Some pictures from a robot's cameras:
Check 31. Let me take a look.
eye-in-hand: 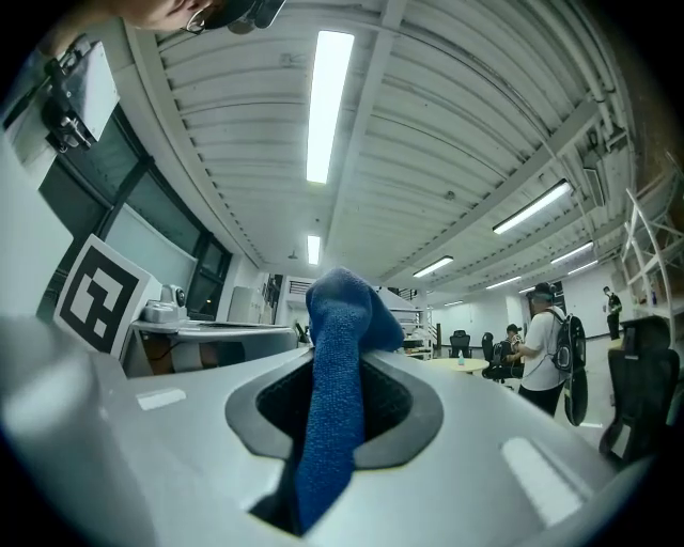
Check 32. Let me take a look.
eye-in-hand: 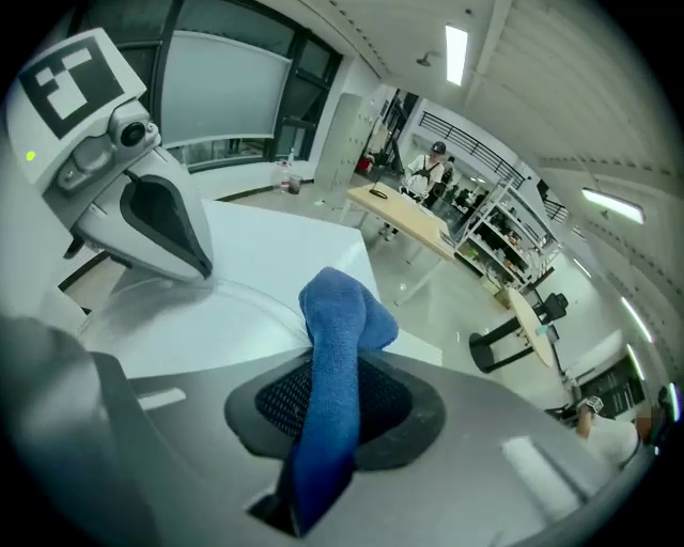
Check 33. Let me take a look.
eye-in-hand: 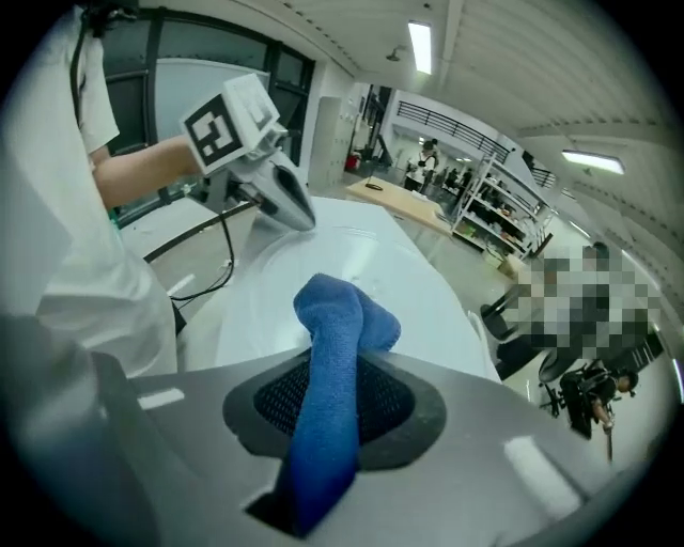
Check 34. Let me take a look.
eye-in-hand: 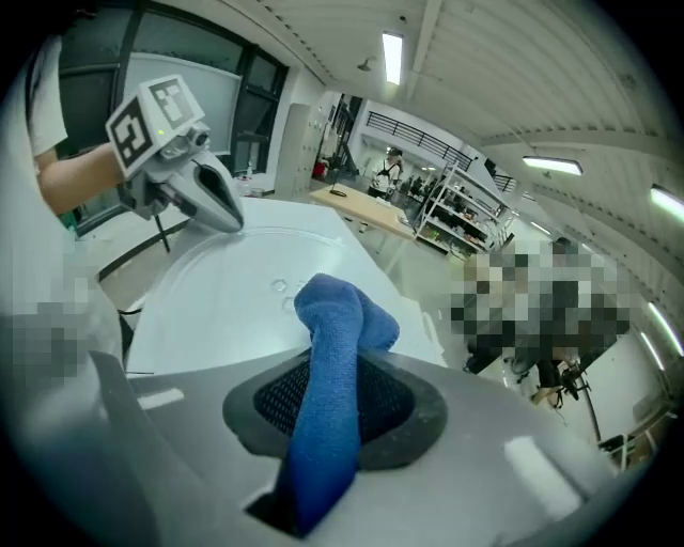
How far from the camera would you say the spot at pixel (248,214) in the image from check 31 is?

The picture puts the spot at pixel (248,214) in the image from check 31 at a depth of 7.7 feet.

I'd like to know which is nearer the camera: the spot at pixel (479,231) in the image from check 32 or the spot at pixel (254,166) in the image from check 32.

Of the spot at pixel (479,231) in the image from check 32 and the spot at pixel (254,166) in the image from check 32, the shallower in depth is the spot at pixel (254,166) in the image from check 32.

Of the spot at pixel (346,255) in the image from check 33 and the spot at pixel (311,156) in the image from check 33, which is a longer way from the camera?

Looking at the spot at pixel (346,255) in the image from check 33 and the spot at pixel (311,156) in the image from check 33, the one further back is the spot at pixel (311,156) in the image from check 33.

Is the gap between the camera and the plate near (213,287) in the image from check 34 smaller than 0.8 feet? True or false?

True.

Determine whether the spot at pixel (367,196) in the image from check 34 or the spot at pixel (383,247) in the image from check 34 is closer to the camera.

Measured from the camera, the closer of the spot at pixel (367,196) in the image from check 34 and the spot at pixel (383,247) in the image from check 34 is the spot at pixel (367,196) in the image from check 34.

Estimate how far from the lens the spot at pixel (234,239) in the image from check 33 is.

Seen from the camera, the spot at pixel (234,239) in the image from check 33 lies at a depth of 5.3 feet.

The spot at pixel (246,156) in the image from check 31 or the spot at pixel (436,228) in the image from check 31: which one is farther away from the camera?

Ranking the spot at pixel (246,156) in the image from check 31 and the spot at pixel (436,228) in the image from check 31 by depth, the farther comes out as the spot at pixel (436,228) in the image from check 31.

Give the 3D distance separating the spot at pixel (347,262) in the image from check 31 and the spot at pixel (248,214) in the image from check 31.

Straight-line distance, the spot at pixel (347,262) in the image from check 31 to the spot at pixel (248,214) in the image from check 31: 8.1 feet.

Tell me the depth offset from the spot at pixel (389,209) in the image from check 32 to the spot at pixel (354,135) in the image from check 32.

The extra depth of the spot at pixel (354,135) in the image from check 32 over the spot at pixel (389,209) in the image from check 32 is 3.7 feet.

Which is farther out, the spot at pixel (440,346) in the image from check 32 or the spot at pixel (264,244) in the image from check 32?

Given the spot at pixel (440,346) in the image from check 32 and the spot at pixel (264,244) in the image from check 32, the farther one from the lens is the spot at pixel (440,346) in the image from check 32.

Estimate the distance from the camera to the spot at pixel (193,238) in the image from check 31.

The camera is separated from the spot at pixel (193,238) in the image from check 31 by 6.9 feet.

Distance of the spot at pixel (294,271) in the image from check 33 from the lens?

The depth of the spot at pixel (294,271) in the image from check 33 is 0.6 feet.

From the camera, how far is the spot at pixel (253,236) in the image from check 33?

The picture puts the spot at pixel (253,236) in the image from check 33 at a depth of 0.7 feet.

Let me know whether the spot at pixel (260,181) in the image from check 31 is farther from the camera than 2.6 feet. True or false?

True.

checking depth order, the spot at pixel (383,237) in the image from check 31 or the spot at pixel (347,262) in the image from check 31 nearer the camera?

Comparing the spot at pixel (383,237) in the image from check 31 and the spot at pixel (347,262) in the image from check 31, the smaller distance from the camera belongs to the spot at pixel (383,237) in the image from check 31.

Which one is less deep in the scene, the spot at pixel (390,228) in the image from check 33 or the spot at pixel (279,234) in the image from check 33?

Of the spot at pixel (390,228) in the image from check 33 and the spot at pixel (279,234) in the image from check 33, the one in front from the camera's view is the spot at pixel (279,234) in the image from check 33.

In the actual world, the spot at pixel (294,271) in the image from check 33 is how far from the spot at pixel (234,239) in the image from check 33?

The spot at pixel (234,239) in the image from check 33 lies at a distance from the spot at pixel (294,271) in the image from check 33 of about 6.1 feet.

